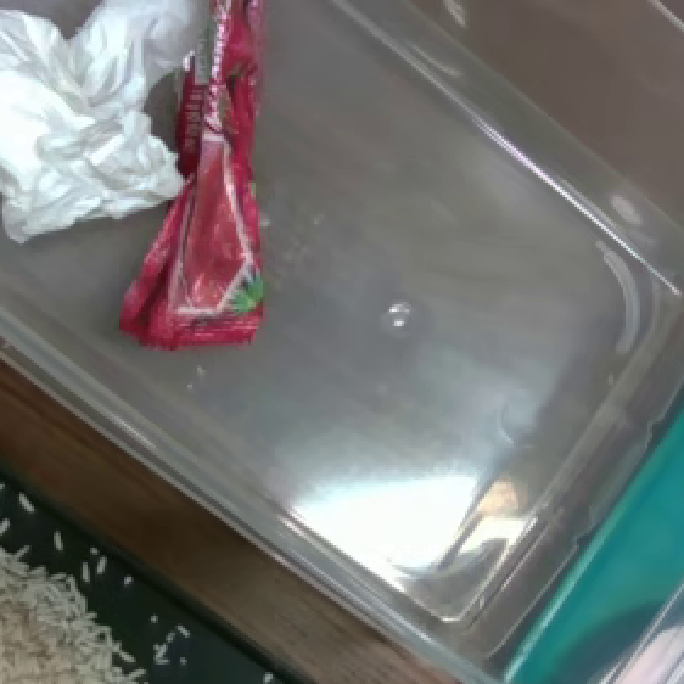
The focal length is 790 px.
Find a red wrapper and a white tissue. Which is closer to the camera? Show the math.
Red wrapper: pixel (195, 290), depth ≈ 25.6 cm
White tissue: pixel (13, 101), depth ≈ 22.1 cm
Comparison: 22.1 < 25.6
Answer: white tissue
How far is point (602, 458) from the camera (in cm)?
29.8
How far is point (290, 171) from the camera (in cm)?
29.0
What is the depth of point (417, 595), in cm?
28.8
